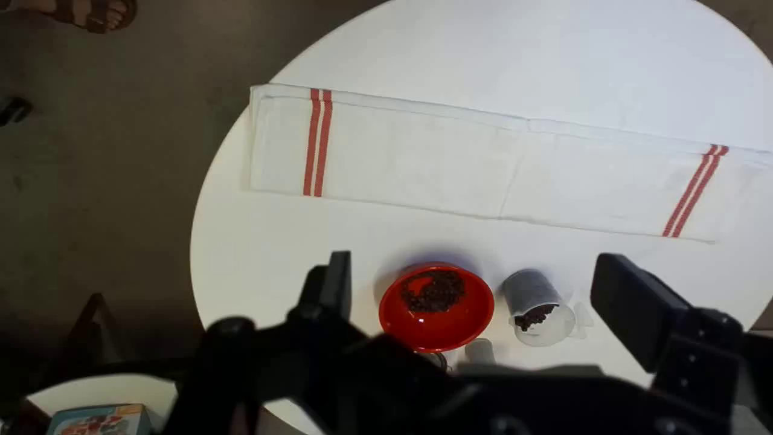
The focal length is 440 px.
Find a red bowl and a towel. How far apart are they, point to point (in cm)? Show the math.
Red bowl: pixel (430, 331), depth ≈ 69.5 cm
Towel: pixel (350, 147), depth ≈ 55.6 cm
Gap in the image plane ≈ 29.1 cm
Depth gap = 69.5 - 55.6 = 13.9 cm
Distance = √(gap in the image plane² + depth gap²) = √(29.1² + 13.9²) = 32.2 cm
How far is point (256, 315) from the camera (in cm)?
70.3
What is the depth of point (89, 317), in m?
1.62
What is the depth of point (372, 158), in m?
0.56
